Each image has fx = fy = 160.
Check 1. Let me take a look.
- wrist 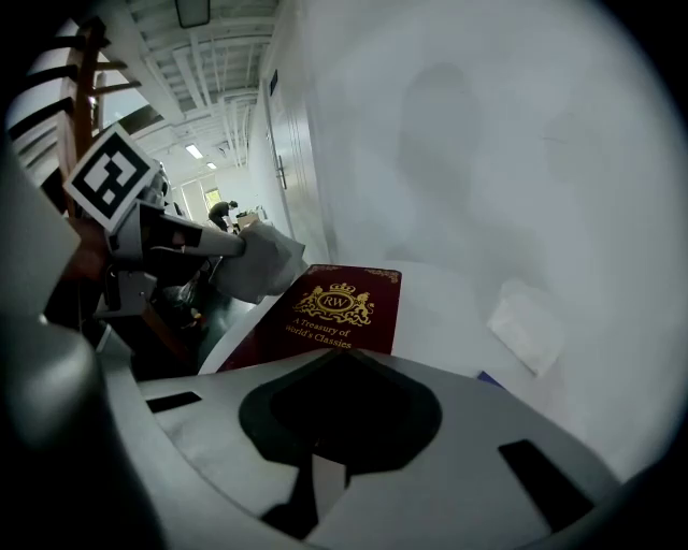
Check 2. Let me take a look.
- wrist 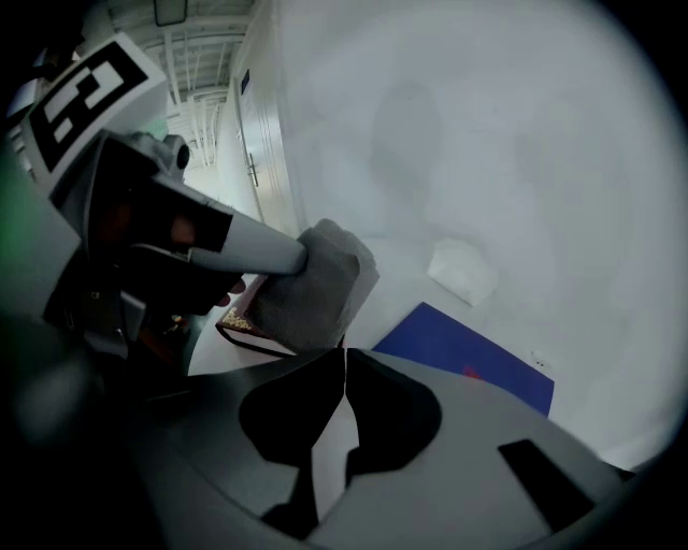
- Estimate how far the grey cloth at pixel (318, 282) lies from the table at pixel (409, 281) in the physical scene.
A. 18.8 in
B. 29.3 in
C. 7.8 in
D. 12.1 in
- C
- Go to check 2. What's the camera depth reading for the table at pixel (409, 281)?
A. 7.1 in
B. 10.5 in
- B
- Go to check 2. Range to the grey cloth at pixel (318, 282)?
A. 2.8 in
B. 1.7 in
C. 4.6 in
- C
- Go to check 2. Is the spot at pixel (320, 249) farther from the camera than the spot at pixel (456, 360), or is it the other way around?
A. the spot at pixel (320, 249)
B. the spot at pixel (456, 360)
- B
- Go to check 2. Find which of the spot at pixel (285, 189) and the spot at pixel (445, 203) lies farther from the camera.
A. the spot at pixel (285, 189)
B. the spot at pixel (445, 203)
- A
